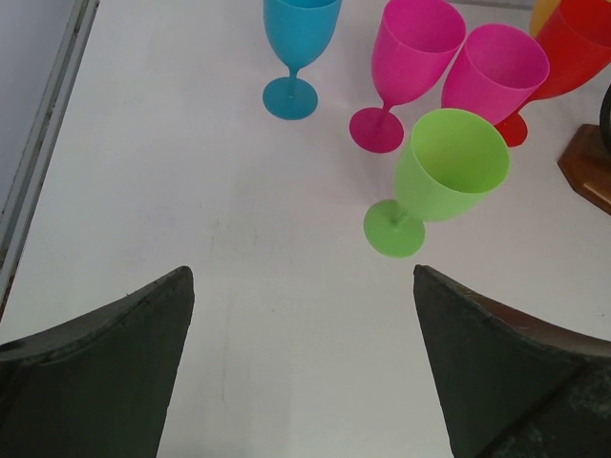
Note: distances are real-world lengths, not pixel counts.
1. Calculate the distance from point x=99, y=398 to point x=536, y=324. Round it.
0.10m
2. Say the depth of point x=80, y=281. Round it.
0.39m
3. What depth would a depth sensor at the camera report for point x=536, y=324? Round it.
0.09m
4. What's farther from the viewpoint: point x=99, y=398 or point x=443, y=302?
Point x=443, y=302
5. Tell me if point x=493, y=184 is nearer to the camera than 0.4m.
Yes
6. How far is point x=80, y=281 from point x=349, y=441? Round it.
0.32m
